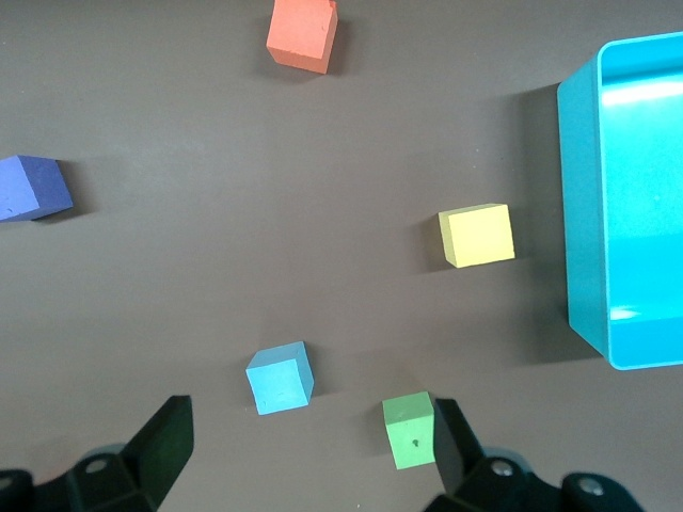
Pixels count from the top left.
Relative to my fingers, the green cube at [409, 415] is on my right.
Compared with the fingertips, the yellow cube at [475, 232] sits off to the side by 6 inches right.
Relative to the gripper, the block at [279, 372] is on the left.
